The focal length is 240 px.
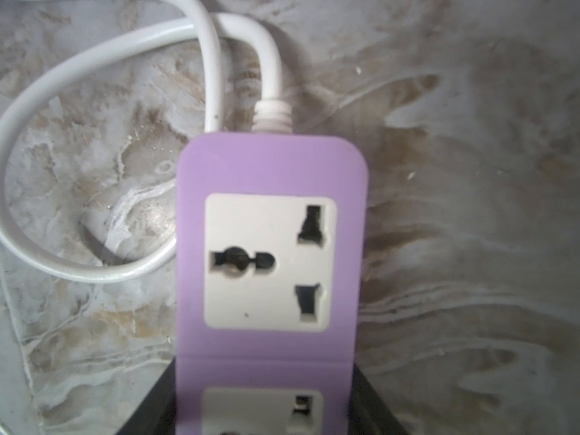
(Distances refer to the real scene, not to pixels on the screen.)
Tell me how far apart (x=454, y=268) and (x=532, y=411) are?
0.05m

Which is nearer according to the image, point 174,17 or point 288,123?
point 288,123

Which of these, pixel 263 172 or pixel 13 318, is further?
pixel 13 318

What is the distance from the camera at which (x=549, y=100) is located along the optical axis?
8.8cm

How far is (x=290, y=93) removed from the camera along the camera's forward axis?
0.306 feet

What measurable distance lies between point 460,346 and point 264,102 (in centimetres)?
10.6

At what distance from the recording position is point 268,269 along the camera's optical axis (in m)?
0.07

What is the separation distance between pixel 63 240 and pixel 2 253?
43 millimetres

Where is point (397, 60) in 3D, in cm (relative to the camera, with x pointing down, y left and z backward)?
(-5.1, -3.7, -9.0)

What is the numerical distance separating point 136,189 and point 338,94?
0.09 m

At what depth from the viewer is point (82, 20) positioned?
0.323 feet

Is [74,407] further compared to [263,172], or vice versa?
[74,407]

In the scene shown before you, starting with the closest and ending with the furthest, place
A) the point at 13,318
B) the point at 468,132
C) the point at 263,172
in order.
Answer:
the point at 263,172, the point at 468,132, the point at 13,318

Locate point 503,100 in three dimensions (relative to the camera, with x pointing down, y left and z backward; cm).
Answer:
(-3.6, -6.9, -8.9)

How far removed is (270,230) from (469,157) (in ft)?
0.24

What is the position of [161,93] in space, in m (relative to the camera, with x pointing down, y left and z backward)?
(-0.049, 0.055, -0.098)

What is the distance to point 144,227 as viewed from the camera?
0.10 metres

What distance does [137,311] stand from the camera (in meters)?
0.11

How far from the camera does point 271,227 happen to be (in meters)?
0.07

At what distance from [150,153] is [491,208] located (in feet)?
0.43

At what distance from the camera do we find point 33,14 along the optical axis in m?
0.10

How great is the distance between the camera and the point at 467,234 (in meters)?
0.09

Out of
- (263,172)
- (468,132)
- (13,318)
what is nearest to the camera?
(263,172)
